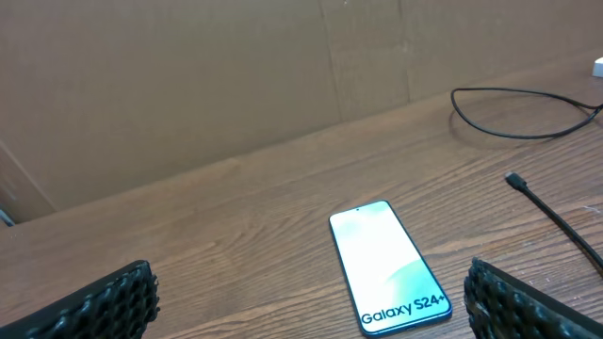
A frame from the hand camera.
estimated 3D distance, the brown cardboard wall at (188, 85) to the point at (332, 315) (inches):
19
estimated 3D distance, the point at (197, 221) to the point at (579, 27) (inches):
33
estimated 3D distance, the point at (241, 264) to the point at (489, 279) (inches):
12
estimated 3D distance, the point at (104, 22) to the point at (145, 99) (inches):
5
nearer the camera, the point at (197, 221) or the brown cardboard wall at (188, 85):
point at (197, 221)
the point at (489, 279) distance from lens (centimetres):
9
